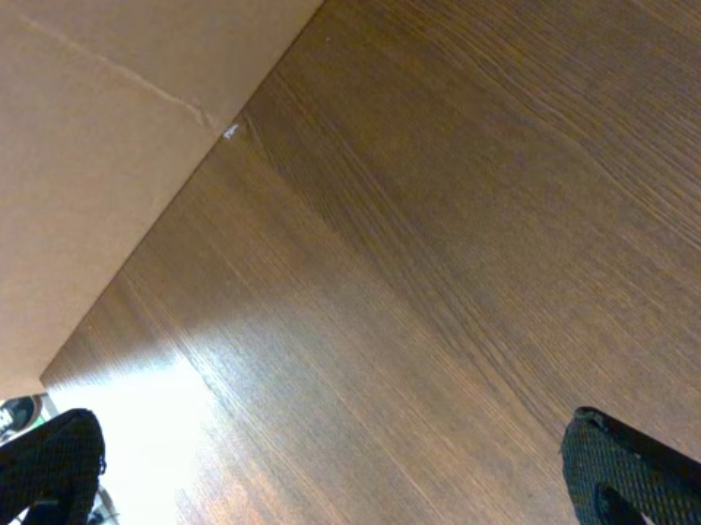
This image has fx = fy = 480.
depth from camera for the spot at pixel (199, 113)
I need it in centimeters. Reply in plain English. From where the picture was taken, the spot at pixel (199, 113) is about 44 centimeters away.
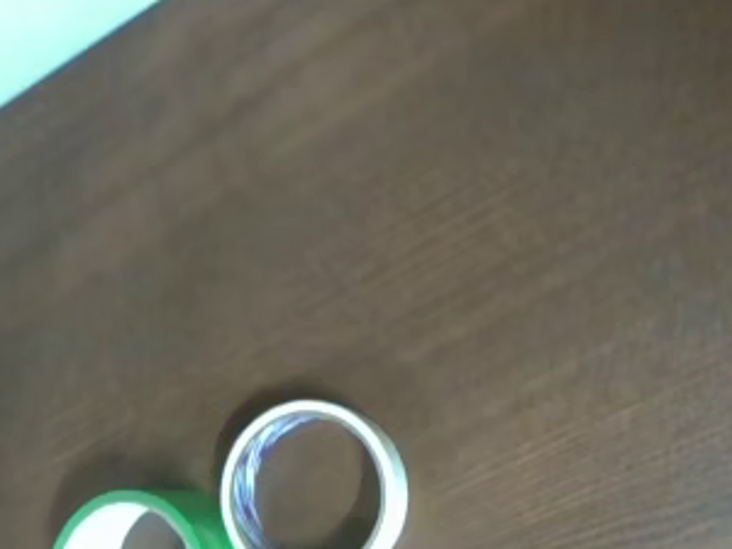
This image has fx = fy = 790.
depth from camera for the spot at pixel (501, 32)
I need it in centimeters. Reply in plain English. From where the picture was taken, the spot at pixel (501, 32) is about 43 centimeters away.
